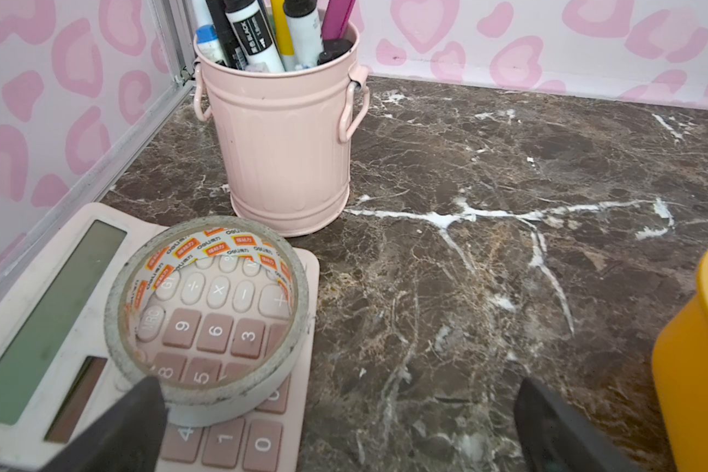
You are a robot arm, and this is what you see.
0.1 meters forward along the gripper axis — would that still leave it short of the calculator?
No

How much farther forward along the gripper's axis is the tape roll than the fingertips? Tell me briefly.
Looks like 0.029 meters.

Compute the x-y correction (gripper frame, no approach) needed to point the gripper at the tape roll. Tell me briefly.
It needs 0.053 meters left and 0.048 meters down.

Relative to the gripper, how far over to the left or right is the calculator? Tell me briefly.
Best guess: 0.132 meters left.

